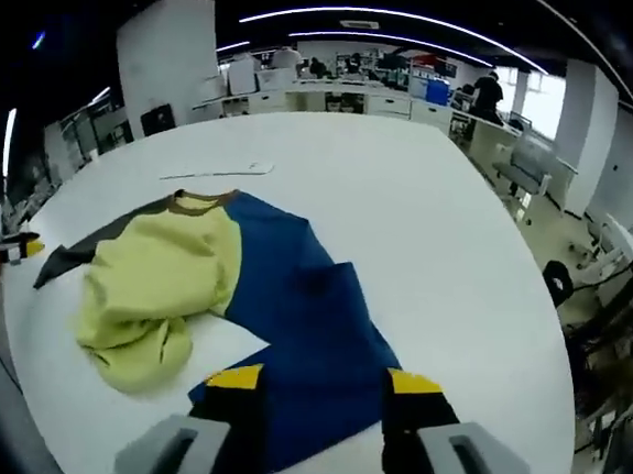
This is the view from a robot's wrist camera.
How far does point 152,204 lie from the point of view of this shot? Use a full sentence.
Point 152,204 sits 35 cm from the camera.
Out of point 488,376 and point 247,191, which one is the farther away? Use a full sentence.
Between point 488,376 and point 247,191, the one lying at greater depth is point 247,191.
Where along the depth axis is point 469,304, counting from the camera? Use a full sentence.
Along the camera's viewing axis, point 469,304 is 19 cm out.
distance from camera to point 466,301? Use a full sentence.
Along the camera's viewing axis, point 466,301 is 19 cm out.
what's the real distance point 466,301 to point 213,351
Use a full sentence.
The estimated distance from point 213,351 to point 466,301 is 24 cm.
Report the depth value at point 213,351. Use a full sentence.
Looking through the camera, point 213,351 is about 16 cm away.
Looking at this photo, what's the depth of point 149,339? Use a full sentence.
Relative to the camera, point 149,339 sits at a depth of 15 cm.
